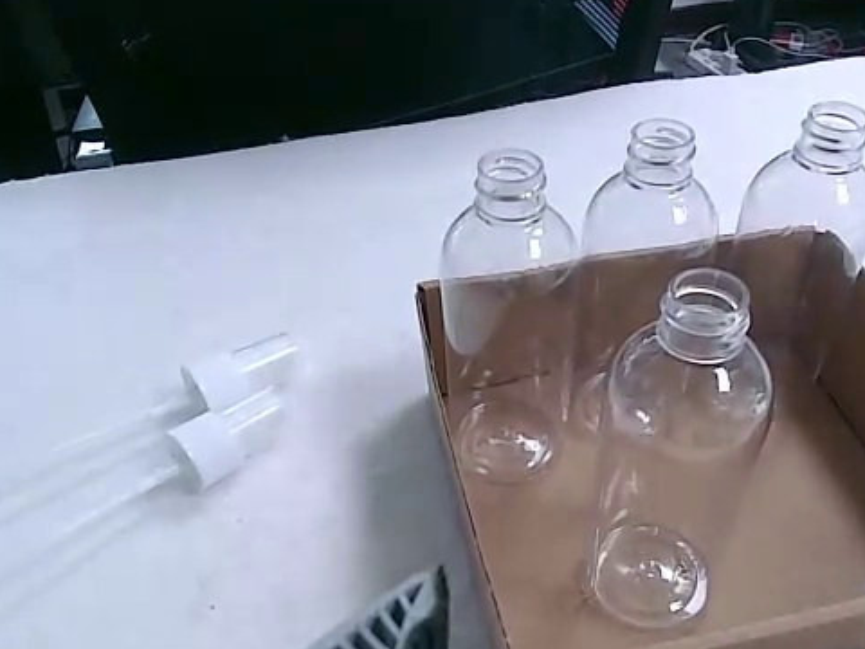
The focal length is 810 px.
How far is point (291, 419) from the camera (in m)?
0.371
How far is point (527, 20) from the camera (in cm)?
68.5
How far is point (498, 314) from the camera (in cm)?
28.4
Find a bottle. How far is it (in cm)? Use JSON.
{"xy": [512, 249], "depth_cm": 26.7}
